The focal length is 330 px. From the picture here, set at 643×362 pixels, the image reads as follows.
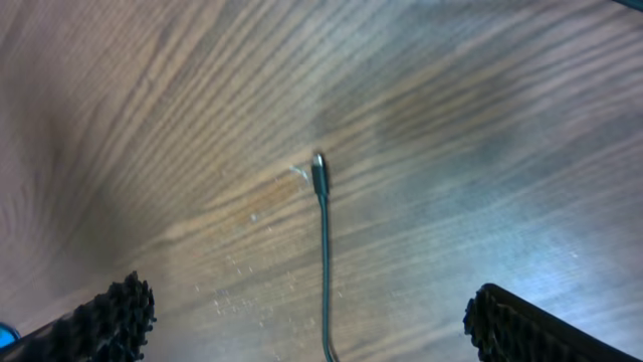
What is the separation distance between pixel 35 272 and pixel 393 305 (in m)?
0.434

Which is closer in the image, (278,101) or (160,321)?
(278,101)

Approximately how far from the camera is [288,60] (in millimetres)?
205

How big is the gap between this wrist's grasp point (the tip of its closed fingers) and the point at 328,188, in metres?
0.132

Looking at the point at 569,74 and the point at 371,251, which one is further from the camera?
the point at 371,251

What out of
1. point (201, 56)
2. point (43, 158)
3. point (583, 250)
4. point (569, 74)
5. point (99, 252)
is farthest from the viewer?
point (99, 252)

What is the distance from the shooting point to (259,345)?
31.4cm

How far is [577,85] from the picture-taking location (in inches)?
6.42

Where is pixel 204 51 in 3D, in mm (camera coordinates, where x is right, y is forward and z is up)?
(-78, 221, 87)

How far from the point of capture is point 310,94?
0.684 feet

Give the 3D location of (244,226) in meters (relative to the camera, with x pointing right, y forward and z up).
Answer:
(-0.060, 0.266, -0.038)

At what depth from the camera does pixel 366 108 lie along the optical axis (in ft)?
0.658

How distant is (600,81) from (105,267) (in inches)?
17.27

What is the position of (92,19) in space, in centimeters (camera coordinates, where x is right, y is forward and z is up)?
(-16.8, 24.1, 11.9)

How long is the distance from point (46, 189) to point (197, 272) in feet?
0.608

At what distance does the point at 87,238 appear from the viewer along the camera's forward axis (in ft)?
1.118

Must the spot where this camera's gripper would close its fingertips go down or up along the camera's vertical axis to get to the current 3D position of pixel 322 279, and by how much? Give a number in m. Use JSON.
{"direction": "down", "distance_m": 0.044}

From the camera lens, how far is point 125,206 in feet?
0.996

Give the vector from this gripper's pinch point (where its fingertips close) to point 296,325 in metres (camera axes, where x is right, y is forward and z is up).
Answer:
(-0.019, 0.193, -0.094)

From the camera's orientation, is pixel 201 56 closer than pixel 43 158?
Yes

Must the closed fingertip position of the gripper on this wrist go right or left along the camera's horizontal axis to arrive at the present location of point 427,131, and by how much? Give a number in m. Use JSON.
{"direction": "right", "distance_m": 0.065}

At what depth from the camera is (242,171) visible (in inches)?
9.70

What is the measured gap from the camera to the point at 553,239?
0.194 m

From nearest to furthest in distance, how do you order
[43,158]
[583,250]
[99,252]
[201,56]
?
[583,250] < [201,56] < [43,158] < [99,252]

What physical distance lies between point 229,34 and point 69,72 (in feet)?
0.517

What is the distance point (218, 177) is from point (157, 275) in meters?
0.145

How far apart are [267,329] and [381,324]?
0.359ft
